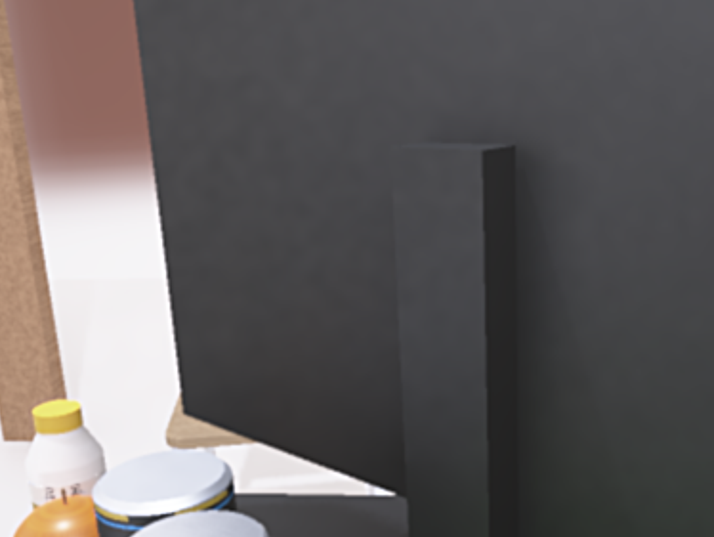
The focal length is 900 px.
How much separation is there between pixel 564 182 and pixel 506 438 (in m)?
0.129

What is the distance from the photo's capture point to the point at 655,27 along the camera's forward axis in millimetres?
358

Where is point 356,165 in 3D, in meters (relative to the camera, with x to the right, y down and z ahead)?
(0.000, -0.055, 0.493)

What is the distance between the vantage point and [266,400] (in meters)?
0.594

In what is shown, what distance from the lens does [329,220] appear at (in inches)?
20.32

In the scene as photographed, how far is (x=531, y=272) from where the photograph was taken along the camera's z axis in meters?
0.422

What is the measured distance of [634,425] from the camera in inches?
15.61

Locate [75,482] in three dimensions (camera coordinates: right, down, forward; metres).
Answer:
(-0.184, 0.140, 0.593)

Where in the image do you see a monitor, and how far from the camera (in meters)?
(611,276), 0.392 meters

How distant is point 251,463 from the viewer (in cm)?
267.0

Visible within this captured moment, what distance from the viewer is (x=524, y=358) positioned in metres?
0.435

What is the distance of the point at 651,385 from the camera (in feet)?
1.269
